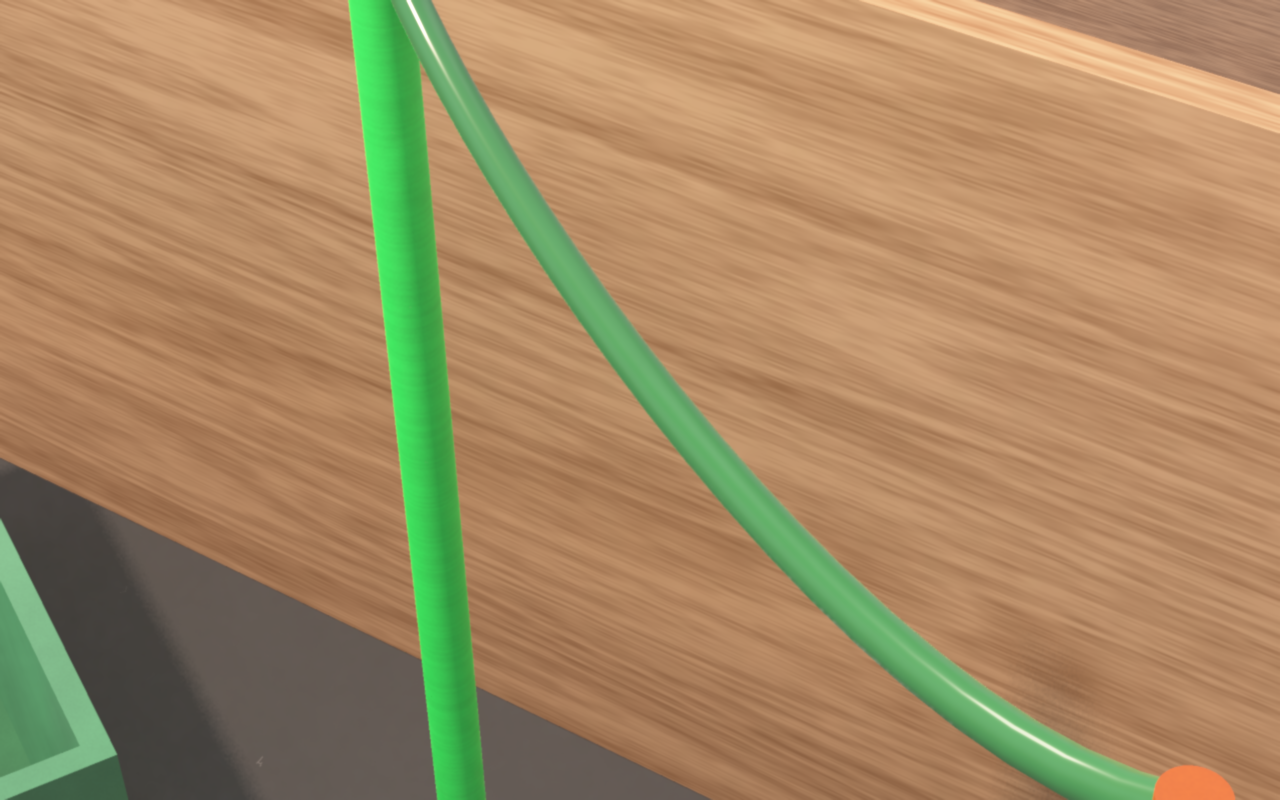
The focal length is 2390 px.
Is point [458, 798] nearer to the camera than point [489, 776], or the other way round?
A: point [489, 776]
B: point [458, 798]
-> B
Is point [482, 676] nearer to the camera than point [953, 700], or the other way round?
A: point [482, 676]
B: point [953, 700]
-> B
Distance of point [1036, 306] from the lens?
A: 10.9 inches
B: 6.2 inches
C: 33.4 inches
D: 19.1 inches
-> C
Is point [716, 226] less than 49 inches from the camera?
A: Yes
B: No
-> A
Depth of point [173, 769] from the viewer?
A: 94.6 inches
B: 59.7 inches
C: 37.6 inches
D: 150.1 inches
-> C
